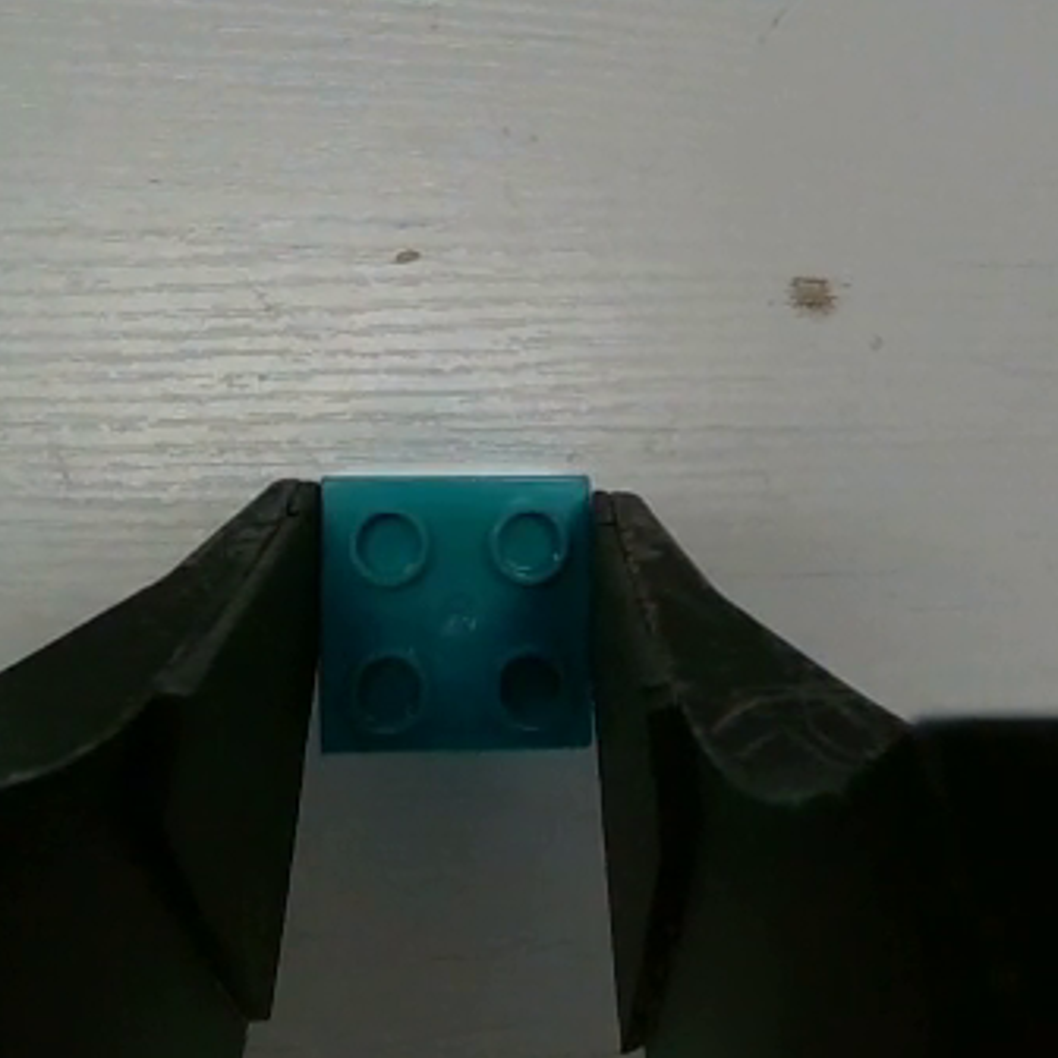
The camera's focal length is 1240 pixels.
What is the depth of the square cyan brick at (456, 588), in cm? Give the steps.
True span ≈ 3.1 cm
Edges: (456, 477), (456, 747)
Apparent span = 747 − 477 = 270 px
Distance from the camera = focal length × true span / apparent span = 1240 × 3.1 / 270 = 14.2 cm
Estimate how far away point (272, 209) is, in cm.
16.4
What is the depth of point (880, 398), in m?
0.169
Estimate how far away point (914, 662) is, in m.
0.166
